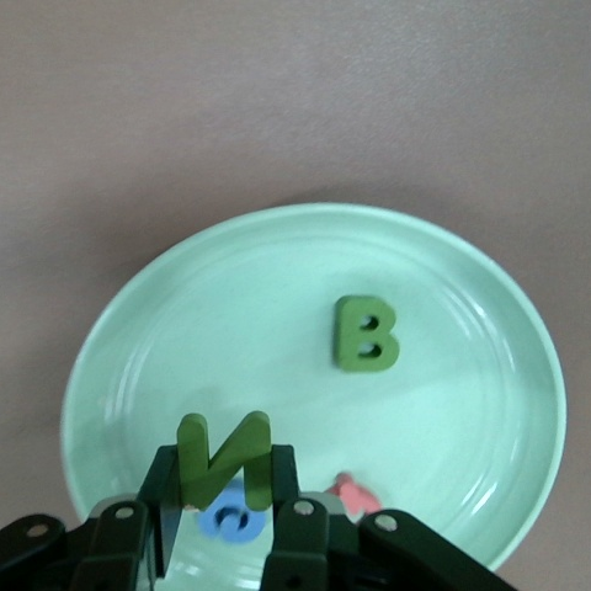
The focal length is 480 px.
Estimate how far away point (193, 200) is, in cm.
18.6
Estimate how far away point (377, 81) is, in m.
0.175
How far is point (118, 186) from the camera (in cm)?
18.5
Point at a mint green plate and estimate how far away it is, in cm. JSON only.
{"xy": [219, 333], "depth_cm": 19.7}
